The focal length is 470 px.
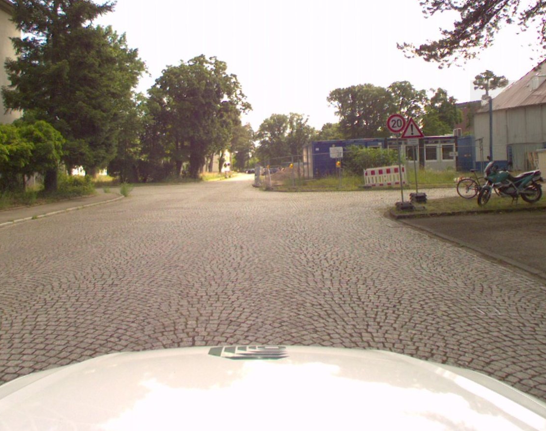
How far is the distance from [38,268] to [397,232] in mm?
7770

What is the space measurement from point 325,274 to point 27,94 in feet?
77.4

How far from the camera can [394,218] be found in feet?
46.6

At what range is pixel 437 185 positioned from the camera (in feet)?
78.1

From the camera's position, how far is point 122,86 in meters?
56.8

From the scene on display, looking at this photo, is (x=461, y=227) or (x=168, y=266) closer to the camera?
(x=168, y=266)

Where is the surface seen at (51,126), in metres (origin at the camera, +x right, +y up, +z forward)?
(-11.11, 4.37, 22.66)

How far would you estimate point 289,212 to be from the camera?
16.2 metres

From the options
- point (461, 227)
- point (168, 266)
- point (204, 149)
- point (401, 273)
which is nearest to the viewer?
point (401, 273)

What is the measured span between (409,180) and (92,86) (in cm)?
1810

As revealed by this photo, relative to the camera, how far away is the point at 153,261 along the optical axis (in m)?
7.75

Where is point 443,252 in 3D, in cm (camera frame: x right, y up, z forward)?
(293, -61, 856)

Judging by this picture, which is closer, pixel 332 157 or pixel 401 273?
pixel 401 273

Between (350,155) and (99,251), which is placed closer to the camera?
(99,251)

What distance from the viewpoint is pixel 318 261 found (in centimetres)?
762

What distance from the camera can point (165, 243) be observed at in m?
9.67

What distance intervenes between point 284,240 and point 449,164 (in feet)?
84.5

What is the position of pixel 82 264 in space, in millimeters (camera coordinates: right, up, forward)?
(-3093, -767, 7602)

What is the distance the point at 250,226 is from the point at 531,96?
201 ft

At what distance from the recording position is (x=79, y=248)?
914cm

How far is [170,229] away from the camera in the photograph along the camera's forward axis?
38.3ft

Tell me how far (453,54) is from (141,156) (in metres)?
49.2

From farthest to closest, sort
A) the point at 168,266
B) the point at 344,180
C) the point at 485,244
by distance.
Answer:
the point at 344,180 > the point at 485,244 > the point at 168,266
